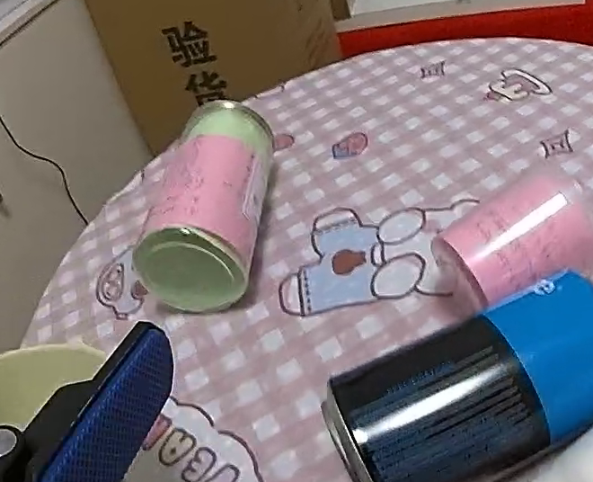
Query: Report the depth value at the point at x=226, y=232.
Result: 30.2 centimeters
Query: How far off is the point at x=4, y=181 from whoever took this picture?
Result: 90.1 centimeters
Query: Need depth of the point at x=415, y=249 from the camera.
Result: 32.2 centimeters
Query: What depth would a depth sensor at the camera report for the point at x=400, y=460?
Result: 17.7 centimeters
